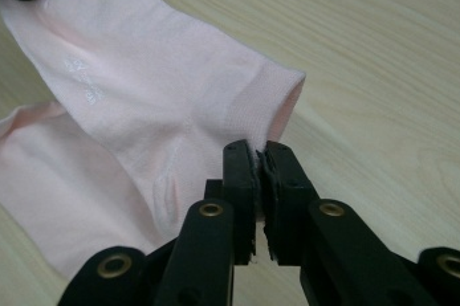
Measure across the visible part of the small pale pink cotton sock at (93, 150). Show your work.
True size ≈ 16.2 cm
Endpoints: (41, 248), (170, 8)
Size in the image = √((170 − 41)² + (248 − 8)²) = 272 px
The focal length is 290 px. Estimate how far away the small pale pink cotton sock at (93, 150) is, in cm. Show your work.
Distance from the camera = focal length × true size / size in the image = 290 × 16.2 / 272 = 17.3 cm
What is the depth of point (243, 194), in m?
0.078
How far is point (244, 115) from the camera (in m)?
0.110
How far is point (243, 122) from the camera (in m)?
0.109
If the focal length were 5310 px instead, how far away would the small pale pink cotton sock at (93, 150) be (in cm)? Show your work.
Distance from the camera = focal length × true size / size in the image = 5310 × 16.2 / 272 = 316.3 cm
